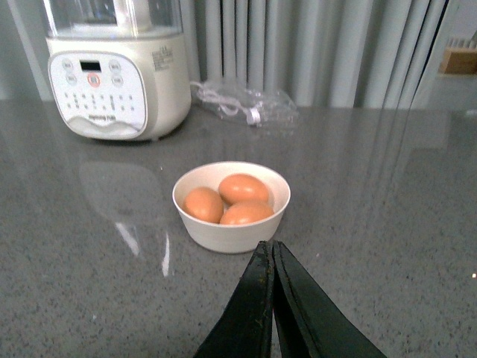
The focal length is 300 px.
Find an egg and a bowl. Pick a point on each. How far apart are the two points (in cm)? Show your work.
Egg: pixel (203, 204), depth ≈ 29.2 cm
Bowl: pixel (227, 239), depth ≈ 26.9 cm
Difference in the image plane ≈ 3.9 cm
Depth difference = 29.2 - 26.9 = 2.3 cm
Total distance = √(difference in the image plane² + depth difference²) = √(3.9² + 2.3²) = 4.5 cm
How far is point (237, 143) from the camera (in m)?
0.524
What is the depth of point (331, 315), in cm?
6.6
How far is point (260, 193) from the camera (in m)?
0.321
